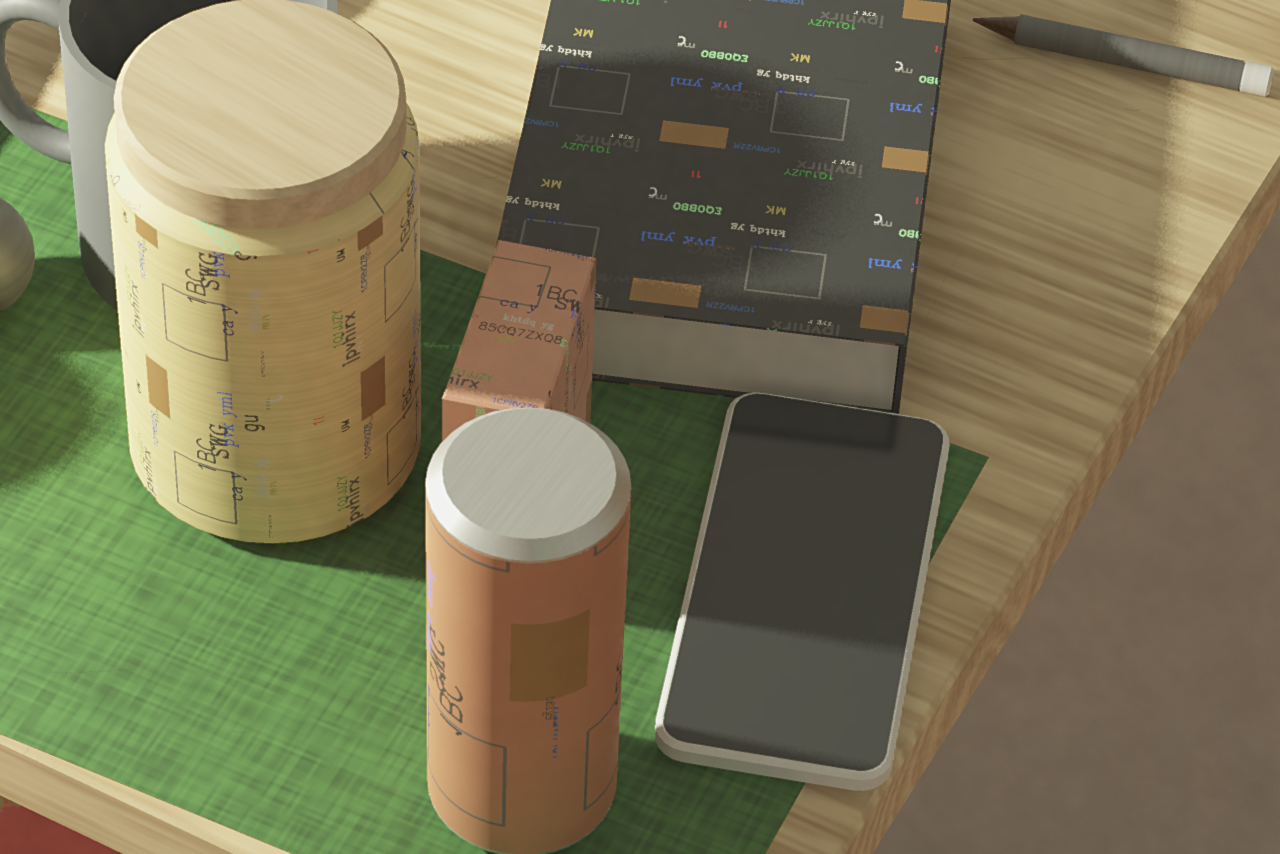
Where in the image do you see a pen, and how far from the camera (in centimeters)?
(1133, 53), 138.5 centimeters

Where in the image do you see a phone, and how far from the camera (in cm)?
(804, 593), 122.4 cm

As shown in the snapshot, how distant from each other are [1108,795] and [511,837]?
3.424ft

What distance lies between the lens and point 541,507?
3.528 ft

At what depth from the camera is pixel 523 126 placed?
1.317 m

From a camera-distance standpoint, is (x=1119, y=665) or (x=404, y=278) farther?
(x=1119, y=665)

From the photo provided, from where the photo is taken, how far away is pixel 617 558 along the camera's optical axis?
1089mm

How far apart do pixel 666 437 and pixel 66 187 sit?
0.216 meters

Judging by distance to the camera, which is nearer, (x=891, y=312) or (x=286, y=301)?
(x=286, y=301)

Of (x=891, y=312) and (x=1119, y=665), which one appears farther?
(x=1119, y=665)

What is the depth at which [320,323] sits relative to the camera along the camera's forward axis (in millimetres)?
1169

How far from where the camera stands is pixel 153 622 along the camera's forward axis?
3.998ft

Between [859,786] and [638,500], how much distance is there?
0.125m

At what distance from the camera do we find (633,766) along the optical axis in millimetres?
1189

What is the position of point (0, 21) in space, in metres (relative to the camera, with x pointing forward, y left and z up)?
(1.280, 0.195, 0.124)

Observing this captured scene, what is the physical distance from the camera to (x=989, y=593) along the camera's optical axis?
4.059 ft

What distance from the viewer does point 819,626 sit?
121.5 centimetres

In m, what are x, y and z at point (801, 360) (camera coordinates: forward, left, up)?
(1.273, -0.049, 0.020)

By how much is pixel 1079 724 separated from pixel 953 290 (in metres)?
0.843
